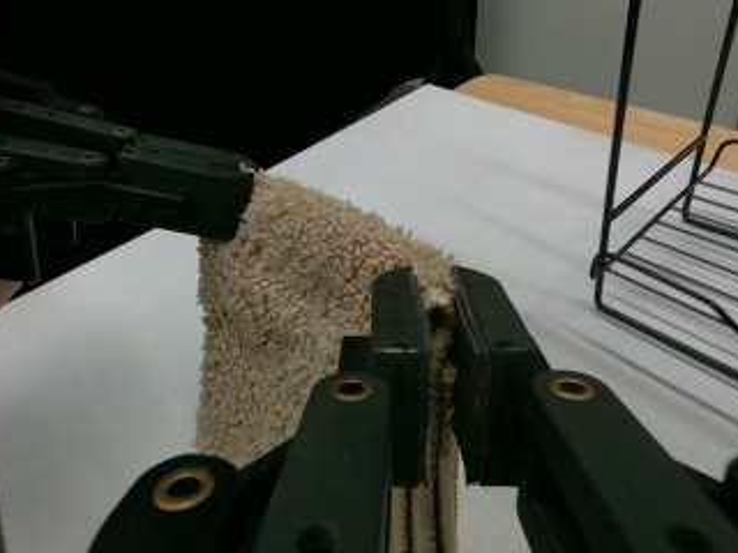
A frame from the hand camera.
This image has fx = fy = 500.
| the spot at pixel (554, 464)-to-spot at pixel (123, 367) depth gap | 0.277 m |
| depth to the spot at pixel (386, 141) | 0.498 m |
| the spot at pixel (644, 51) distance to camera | 1.321 m |
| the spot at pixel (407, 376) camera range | 0.077 m |
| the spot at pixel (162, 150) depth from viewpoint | 0.167 m |
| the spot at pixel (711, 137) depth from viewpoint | 0.429 m |
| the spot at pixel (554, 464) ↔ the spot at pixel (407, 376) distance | 0.025 m |
